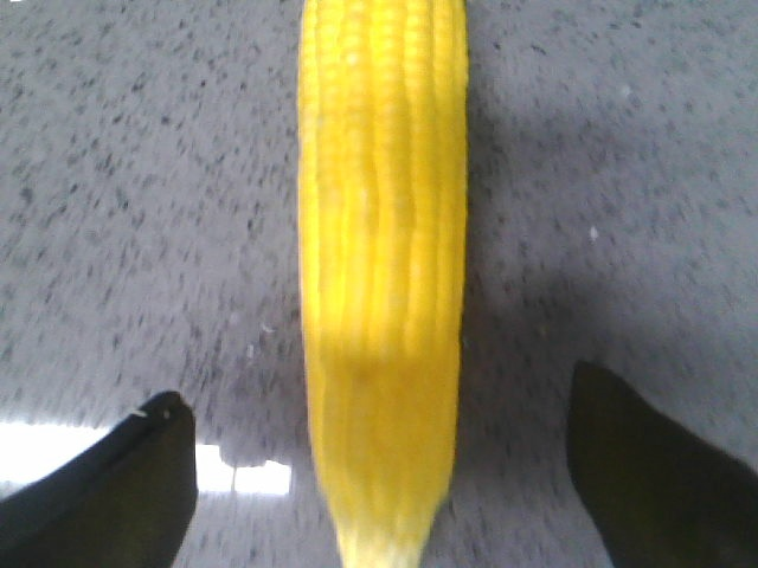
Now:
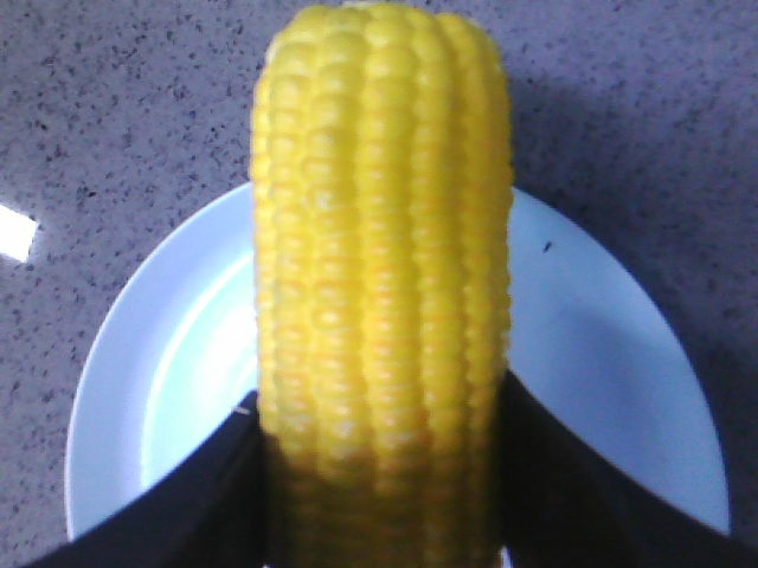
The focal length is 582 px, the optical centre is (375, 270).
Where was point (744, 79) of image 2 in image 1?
out of view
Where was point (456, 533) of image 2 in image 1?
moved
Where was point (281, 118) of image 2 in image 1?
moved
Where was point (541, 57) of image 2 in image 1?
out of view
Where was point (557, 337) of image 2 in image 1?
out of view
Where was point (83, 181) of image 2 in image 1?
out of view
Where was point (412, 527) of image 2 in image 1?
moved
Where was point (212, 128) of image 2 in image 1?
out of view
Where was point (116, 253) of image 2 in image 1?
out of view
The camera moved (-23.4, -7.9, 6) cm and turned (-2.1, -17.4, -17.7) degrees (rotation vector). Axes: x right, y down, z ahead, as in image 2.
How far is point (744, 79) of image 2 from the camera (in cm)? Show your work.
In image 1: out of view, so can't triangulate
Depth ≈ 17.3 cm
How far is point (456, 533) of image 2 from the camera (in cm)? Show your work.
In image 1: it moved, so can't triangulate
Depth ≈ 9.3 cm
